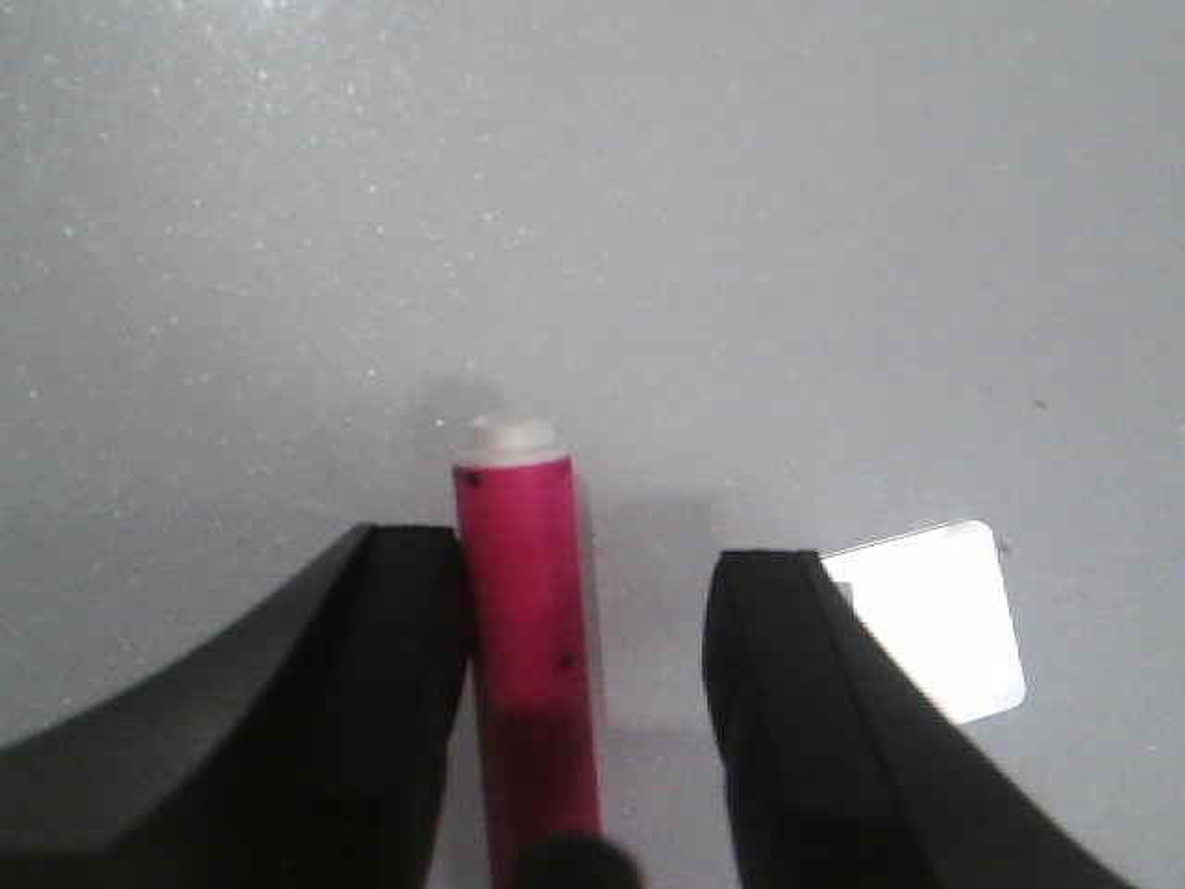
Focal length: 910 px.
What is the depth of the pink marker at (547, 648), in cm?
11.5
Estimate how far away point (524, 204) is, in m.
0.139
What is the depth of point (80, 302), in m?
0.133
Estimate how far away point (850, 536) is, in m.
0.147
